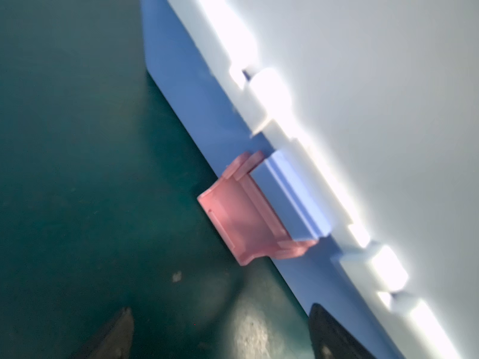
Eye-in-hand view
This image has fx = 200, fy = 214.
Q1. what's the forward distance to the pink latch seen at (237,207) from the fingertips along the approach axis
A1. 29 millimeters

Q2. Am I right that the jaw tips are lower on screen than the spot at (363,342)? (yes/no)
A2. no

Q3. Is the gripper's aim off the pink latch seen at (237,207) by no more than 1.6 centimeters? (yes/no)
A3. no

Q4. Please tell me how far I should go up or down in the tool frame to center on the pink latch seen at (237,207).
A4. up: 35 millimeters

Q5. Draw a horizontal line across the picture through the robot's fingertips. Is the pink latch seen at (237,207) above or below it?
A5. above

